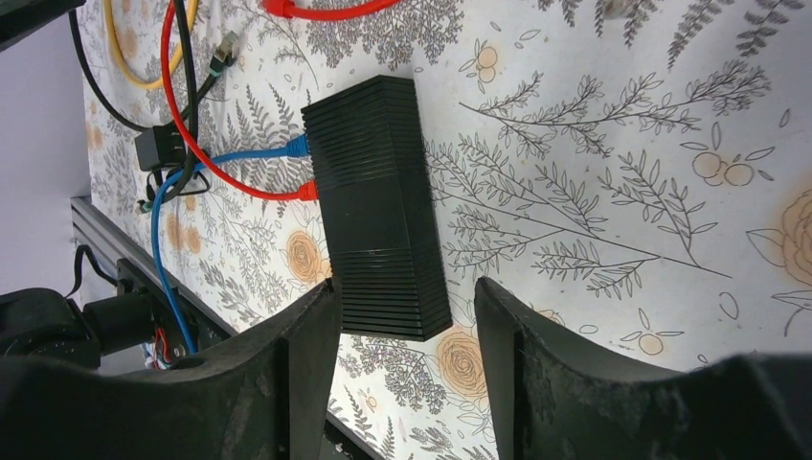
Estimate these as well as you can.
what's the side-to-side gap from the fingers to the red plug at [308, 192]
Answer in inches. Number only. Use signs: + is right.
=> -2.6
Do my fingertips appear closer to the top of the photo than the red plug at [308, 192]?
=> no
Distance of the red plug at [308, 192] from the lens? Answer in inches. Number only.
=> 10.7
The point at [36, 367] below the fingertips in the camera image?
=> yes
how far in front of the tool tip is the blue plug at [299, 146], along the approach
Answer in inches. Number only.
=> 5.3
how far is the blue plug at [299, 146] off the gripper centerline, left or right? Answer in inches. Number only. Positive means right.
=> -2.8
